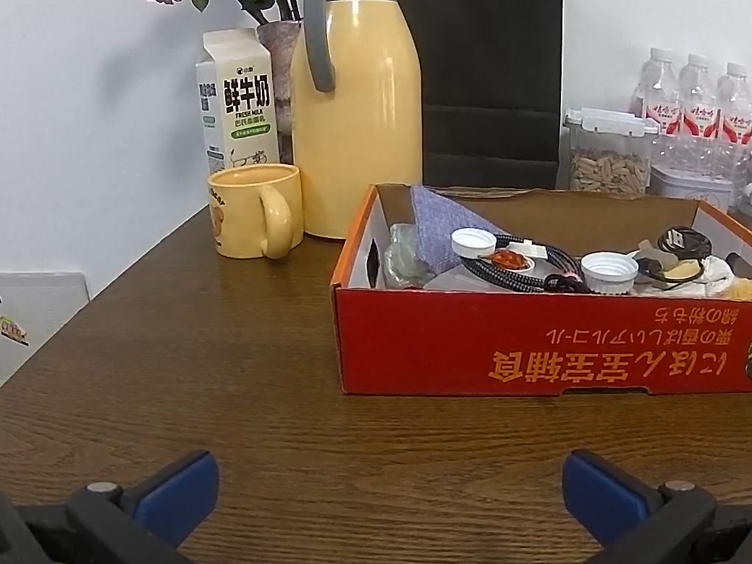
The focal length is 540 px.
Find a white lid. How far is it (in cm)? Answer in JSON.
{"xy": [469, 243], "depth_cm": 35.3}
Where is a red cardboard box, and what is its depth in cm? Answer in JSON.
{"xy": [409, 342], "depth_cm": 30.2}
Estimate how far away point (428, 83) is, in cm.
62.1
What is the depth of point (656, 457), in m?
0.27
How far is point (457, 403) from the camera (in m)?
0.32
